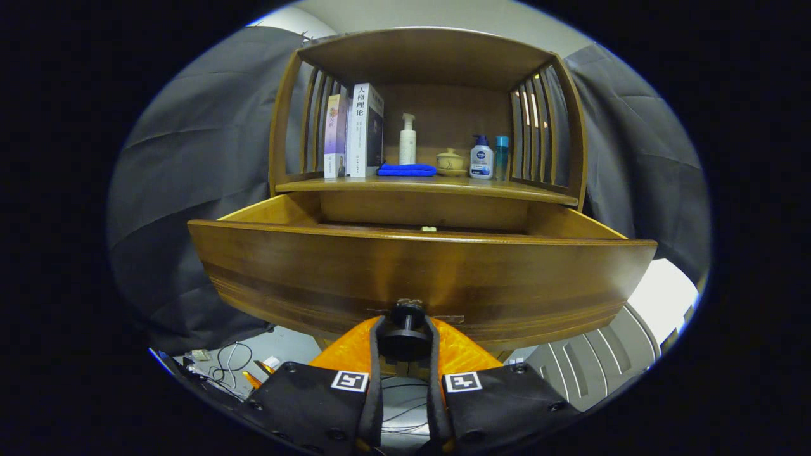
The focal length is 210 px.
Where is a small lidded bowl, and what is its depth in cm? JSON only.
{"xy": [450, 161], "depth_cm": 47.2}
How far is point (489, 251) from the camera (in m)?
0.113
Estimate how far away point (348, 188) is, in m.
0.297
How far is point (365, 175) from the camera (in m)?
0.422
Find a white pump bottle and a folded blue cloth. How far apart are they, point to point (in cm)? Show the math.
White pump bottle: at (407, 141), depth ≈ 47.8 cm
Folded blue cloth: at (407, 170), depth ≈ 45.2 cm
Difference across the image ≈ 10.4 cm
Depth difference = 47.8 − 45.2 = 2.6 cm
Straight-line distance = √(difference across the image² + depth difference²) = √(10.4² + 2.6²) = 10.7 cm
